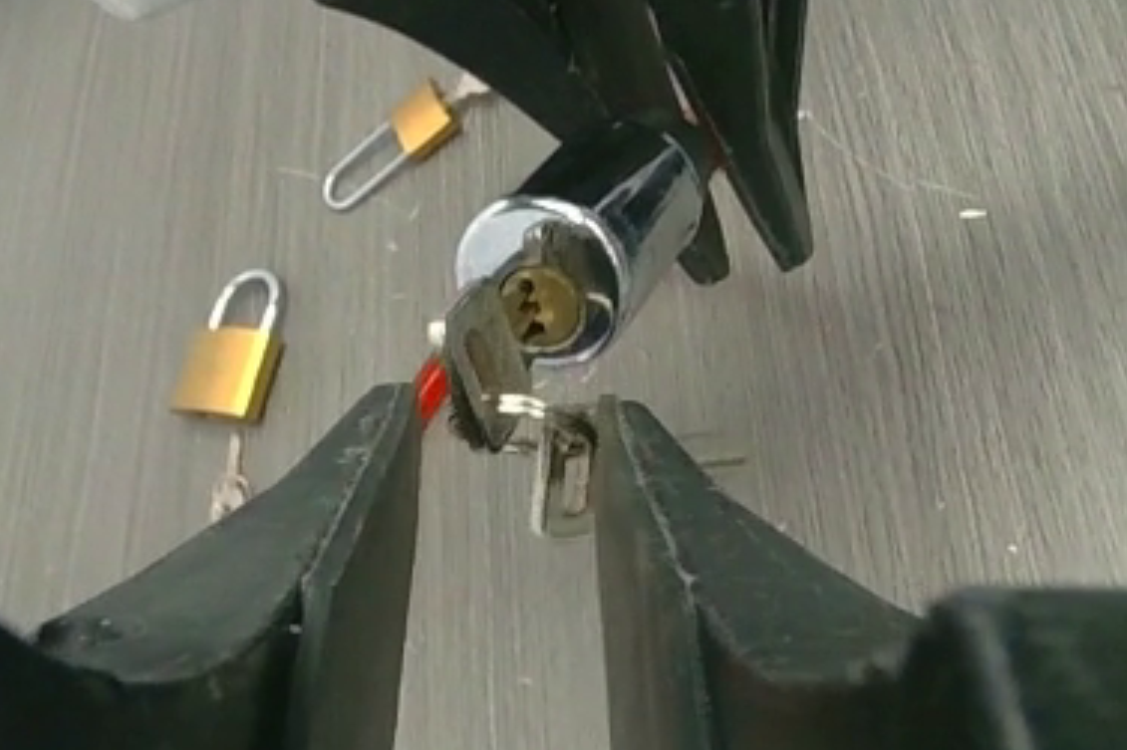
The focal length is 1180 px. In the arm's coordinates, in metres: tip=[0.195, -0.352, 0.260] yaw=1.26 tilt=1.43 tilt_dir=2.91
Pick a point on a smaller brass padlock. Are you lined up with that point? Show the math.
Smaller brass padlock: at (234, 357)
Going straight down, the gripper lands at: (500, 413)
Error right in the picture ≈ -0.265 m
Error up in the picture ≈ 0.167 m
Picture right, in the arm's axes = (cos(yaw), sin(yaw)) = (cos(1.26), sin(1.26)) = (0.306, 0.952)
Picture up, in the arm's axes = (-sin(yaw), cos(yaw)) = (-0.952, 0.306)
Move = error right × picture right + error up × picture up = -0.265 × (0.306, 0.952) + 0.167 × (-0.952, 0.306) = (-0.240, -0.201) m
Goal = tip + move = (0.195, -0.352) + (-0.240, -0.201) = (-0.045, -0.553) m
Length of the move = √((-0.240)² + (-0.201)²) = 0.313 m
Lined up (within 0.02 m)? 0.313 ≥ 0.02, so no
